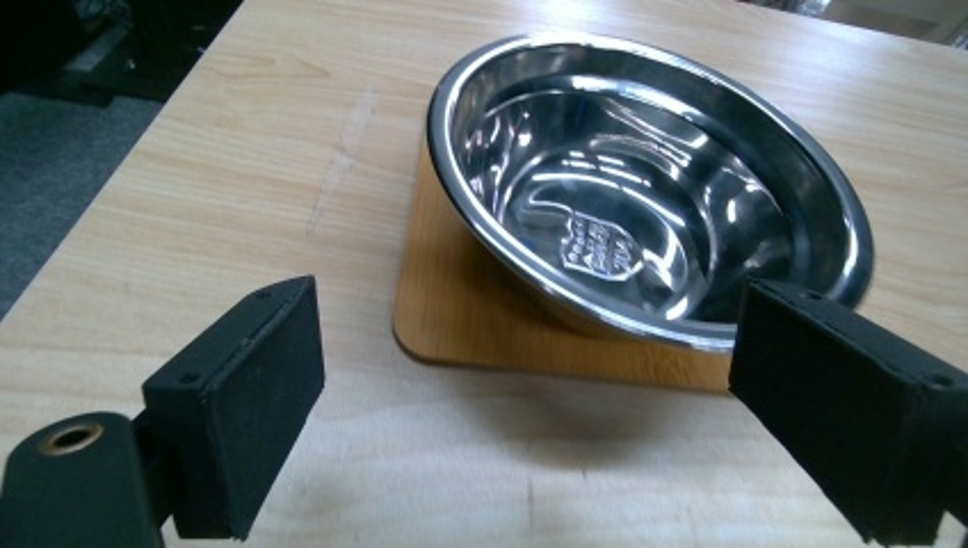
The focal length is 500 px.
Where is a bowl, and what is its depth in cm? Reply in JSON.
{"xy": [638, 195], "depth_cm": 19.8}
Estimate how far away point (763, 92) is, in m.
0.29
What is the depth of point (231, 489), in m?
0.06
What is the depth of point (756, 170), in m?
0.19
